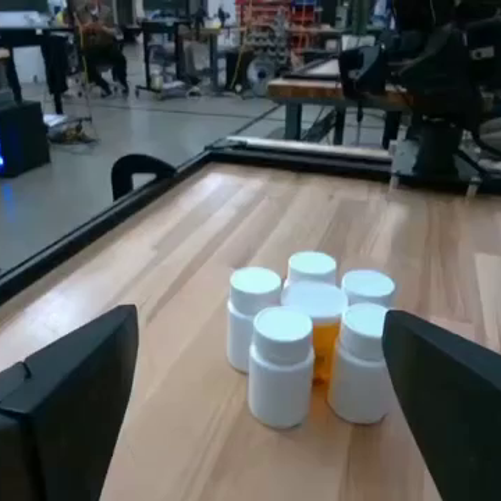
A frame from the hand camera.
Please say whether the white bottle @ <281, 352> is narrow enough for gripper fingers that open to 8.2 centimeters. yes
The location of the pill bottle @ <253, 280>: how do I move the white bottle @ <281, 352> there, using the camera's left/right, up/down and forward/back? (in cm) left: 1.3 centimeters; up: 3.9 centimeters; forward: 5.4 centimeters
